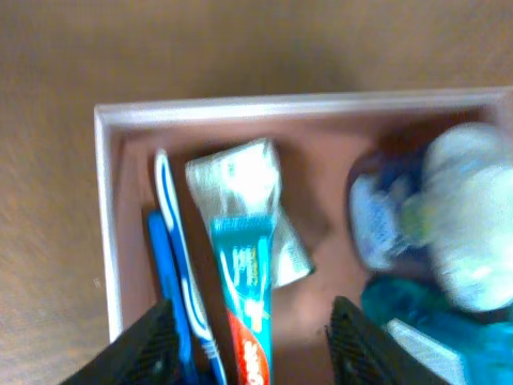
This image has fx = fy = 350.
**Question:** Left or right: where is the blue-and-white toothbrush @ x=195, y=308 relative to the jaws? Answer in a sentence.
**Answer:** With respect to the fingers, the blue-and-white toothbrush @ x=195, y=308 is located on the left.

**Question:** How far does the container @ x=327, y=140 sit to either side of the jaws? Answer in a sentence.
**Answer:** The lateral move that lines the hand up with the container is 0.051m right.

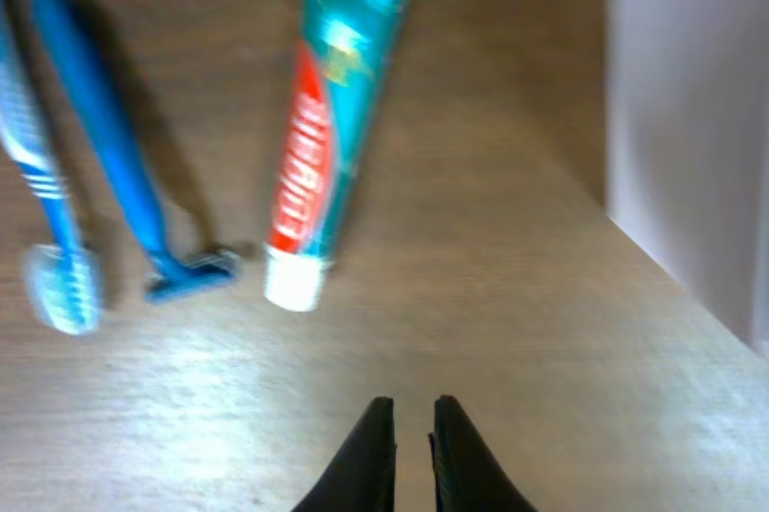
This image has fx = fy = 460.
**Question:** Left or right: where is the blue-and-white toothbrush @ x=61, y=265 relative to the jaws? Answer in a sentence.
**Answer:** With respect to the fingers, the blue-and-white toothbrush @ x=61, y=265 is located on the left.

